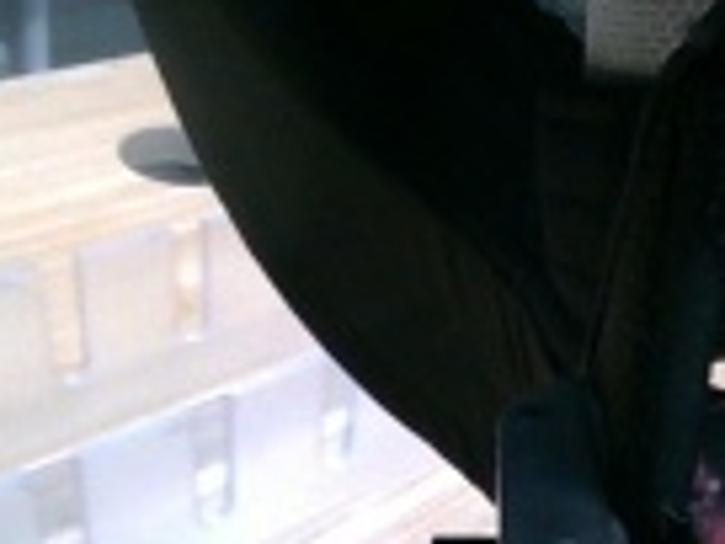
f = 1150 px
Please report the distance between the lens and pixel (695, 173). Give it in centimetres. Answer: 7.6cm.
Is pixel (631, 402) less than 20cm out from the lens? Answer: Yes.
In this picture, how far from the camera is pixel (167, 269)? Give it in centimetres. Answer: 33.4cm.
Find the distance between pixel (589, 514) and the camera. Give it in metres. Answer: The camera is 0.083m from pixel (589, 514).
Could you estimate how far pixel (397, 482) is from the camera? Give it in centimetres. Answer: About 33.6cm from the camera.
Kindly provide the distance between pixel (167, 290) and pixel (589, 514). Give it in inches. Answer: Around 10.4in.
